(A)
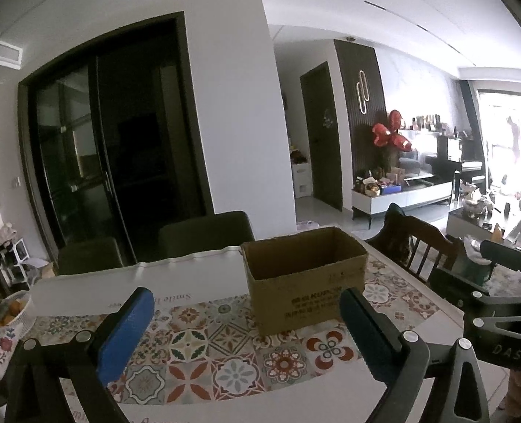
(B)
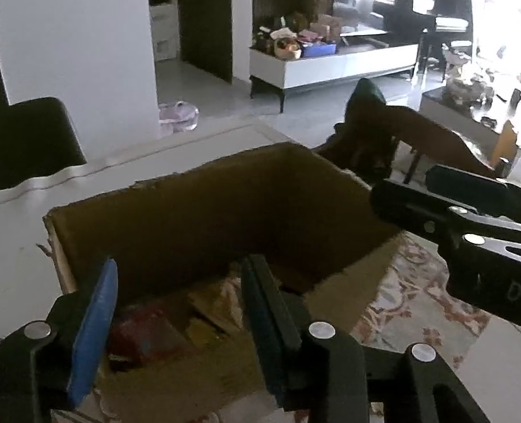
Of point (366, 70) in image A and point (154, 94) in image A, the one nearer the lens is point (154, 94) in image A.
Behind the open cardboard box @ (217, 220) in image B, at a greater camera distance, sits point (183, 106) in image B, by 149 cm.
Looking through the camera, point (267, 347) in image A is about 38 cm away.
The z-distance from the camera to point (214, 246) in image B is 35 cm.
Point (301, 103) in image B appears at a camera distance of 261 cm.
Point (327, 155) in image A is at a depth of 318 cm.
